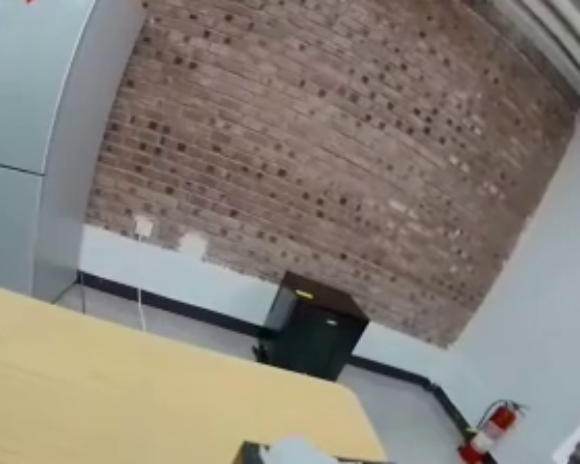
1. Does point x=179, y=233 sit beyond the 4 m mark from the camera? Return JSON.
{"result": false}
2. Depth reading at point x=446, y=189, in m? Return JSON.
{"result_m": 1.90}
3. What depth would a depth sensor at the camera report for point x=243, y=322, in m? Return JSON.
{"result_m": 1.87}
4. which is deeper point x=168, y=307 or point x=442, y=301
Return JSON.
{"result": "point x=442, y=301"}
